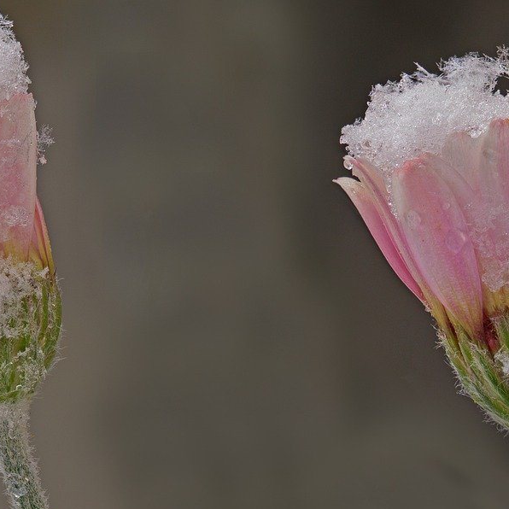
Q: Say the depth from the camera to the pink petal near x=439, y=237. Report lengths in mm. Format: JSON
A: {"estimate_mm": 73}
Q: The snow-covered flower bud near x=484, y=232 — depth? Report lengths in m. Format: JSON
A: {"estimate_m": 0.072}
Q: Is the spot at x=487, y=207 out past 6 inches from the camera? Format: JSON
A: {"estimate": false}
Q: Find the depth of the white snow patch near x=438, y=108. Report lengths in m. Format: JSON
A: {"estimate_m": 0.074}
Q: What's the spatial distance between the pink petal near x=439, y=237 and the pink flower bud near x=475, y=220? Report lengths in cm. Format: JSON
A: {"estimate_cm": 0.2}
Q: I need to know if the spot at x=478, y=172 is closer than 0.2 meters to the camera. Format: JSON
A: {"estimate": true}
